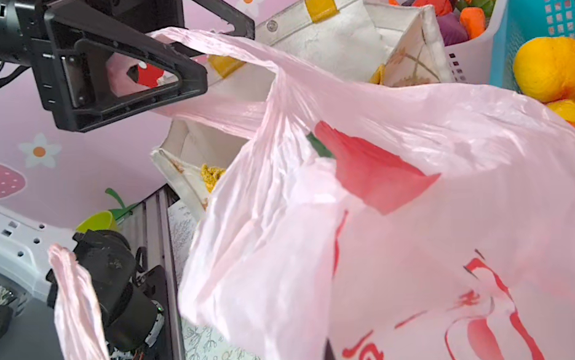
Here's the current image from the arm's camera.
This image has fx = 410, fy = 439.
[request] Tell me if the point at (127, 92) is nearer to the camera than 0.4 meters. Answer yes or no.
[reply] Yes
[request] Tell me if the point at (141, 245) is nearer to the camera than 1 meter. Answer yes or no.
[reply] Yes
[request] Tell me if the point at (21, 154) is nearer to the camera than 1 meter. Answer yes or no.
[reply] Yes
[request] Tell me if the point at (95, 69) is nearer to the camera than 0.091 meters. Answer yes or no.
[reply] No
[request] Tell me if the point at (473, 48) is nearer to the camera than 0.2 meters. Answer yes or no.
[reply] No
[request] Tell me if the point at (174, 8) is nearer to the camera than 0.4 meters. Answer yes or no.
[reply] Yes
[request] Under 0.1 meters from the camera, the point at (51, 0)? Answer yes or no.
[reply] No
